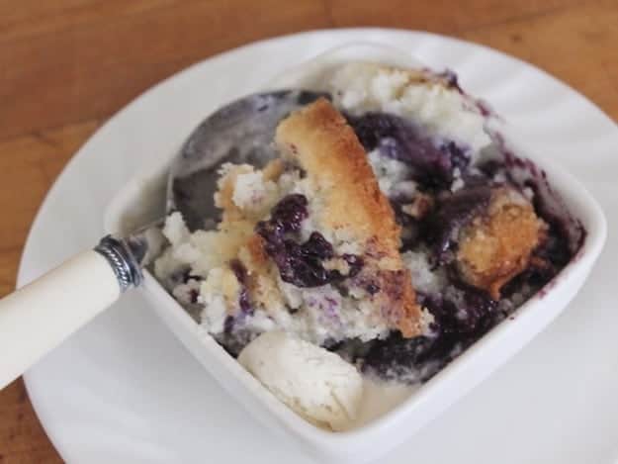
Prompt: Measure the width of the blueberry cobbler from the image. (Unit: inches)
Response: About 3.8 in.

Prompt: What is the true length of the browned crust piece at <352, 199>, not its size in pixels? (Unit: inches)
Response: About 2.4 in.

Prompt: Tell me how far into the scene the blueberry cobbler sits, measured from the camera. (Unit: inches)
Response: About 14.1 in.

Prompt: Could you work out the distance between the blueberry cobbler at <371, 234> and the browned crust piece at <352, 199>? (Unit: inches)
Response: About 0.4 in.

